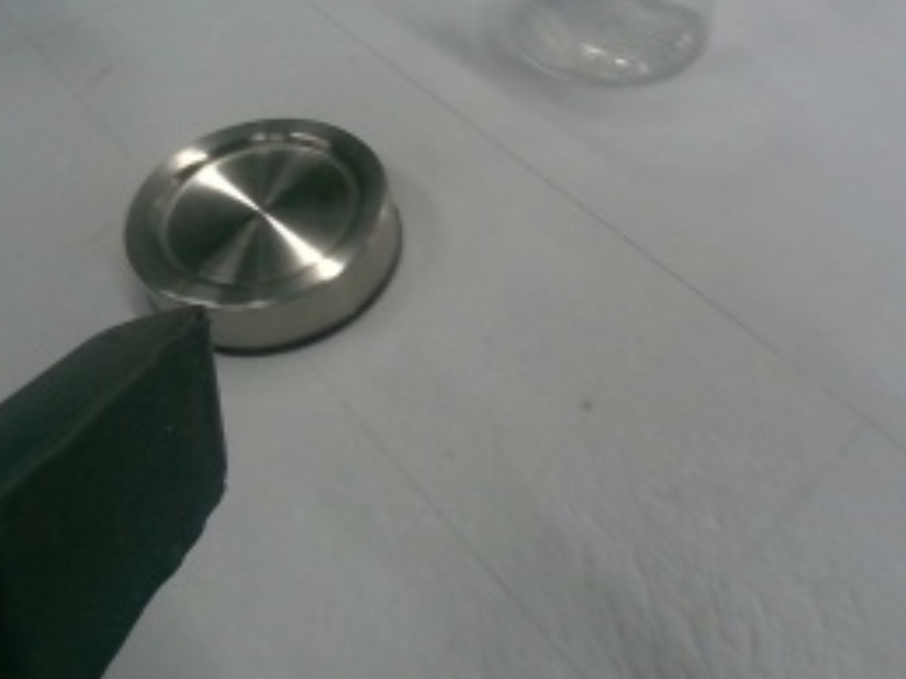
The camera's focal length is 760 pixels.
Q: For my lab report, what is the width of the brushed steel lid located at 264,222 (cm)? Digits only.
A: 6.6
